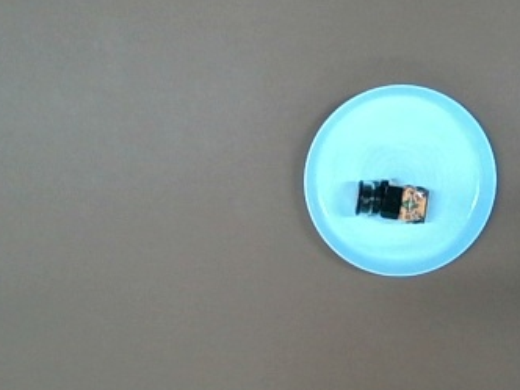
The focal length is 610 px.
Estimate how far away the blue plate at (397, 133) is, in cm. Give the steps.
Actual size: about 18.6 cm
Opposite edges: (304, 180), (495, 180)
Size in the image = 495 - 304 = 191 px
Distance from the camera = focal length * actual size / size in the image = 610 * 18.6 / 191 = 59.4 cm
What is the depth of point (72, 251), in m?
0.62
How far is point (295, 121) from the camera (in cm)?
60.3
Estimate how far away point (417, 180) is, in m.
0.60
